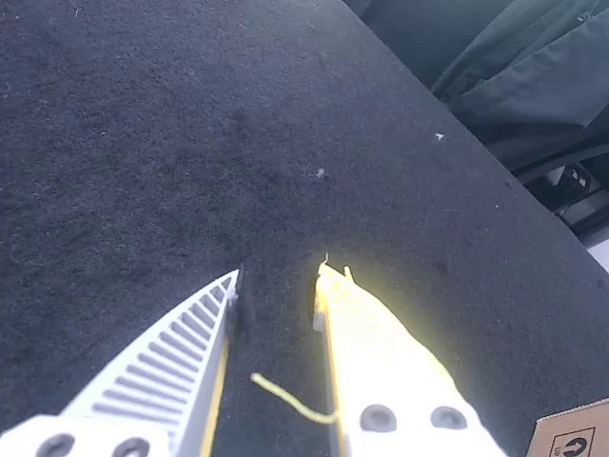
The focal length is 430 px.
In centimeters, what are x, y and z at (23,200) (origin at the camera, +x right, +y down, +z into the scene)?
(-11.5, -1.0, 18.5)

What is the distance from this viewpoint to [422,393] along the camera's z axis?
0.082m

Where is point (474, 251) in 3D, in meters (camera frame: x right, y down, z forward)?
(0.130, 0.021, 0.313)

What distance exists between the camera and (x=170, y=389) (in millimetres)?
85

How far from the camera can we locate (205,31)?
310 millimetres

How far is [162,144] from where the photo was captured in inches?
9.27

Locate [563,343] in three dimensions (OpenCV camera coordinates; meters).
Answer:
(0.189, 0.084, 0.304)

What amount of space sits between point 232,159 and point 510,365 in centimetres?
20.9

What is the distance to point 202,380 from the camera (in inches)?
3.49

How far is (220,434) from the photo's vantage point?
0.171 meters

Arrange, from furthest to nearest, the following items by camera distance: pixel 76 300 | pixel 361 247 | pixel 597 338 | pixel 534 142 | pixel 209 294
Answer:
pixel 534 142 > pixel 597 338 > pixel 361 247 > pixel 76 300 > pixel 209 294

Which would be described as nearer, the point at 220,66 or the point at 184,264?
the point at 184,264

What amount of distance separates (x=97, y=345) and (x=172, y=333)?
0.281 feet

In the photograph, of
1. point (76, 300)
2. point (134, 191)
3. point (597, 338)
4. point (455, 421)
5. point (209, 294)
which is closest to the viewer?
point (455, 421)

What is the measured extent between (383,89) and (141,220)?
0.261m

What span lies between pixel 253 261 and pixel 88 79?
135 millimetres

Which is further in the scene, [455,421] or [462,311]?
[462,311]

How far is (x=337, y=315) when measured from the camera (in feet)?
0.361

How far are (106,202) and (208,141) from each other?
0.073 m

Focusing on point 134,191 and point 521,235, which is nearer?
point 134,191

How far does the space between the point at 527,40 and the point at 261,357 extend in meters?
0.563

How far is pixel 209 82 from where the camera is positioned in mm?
282

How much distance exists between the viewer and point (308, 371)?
202mm
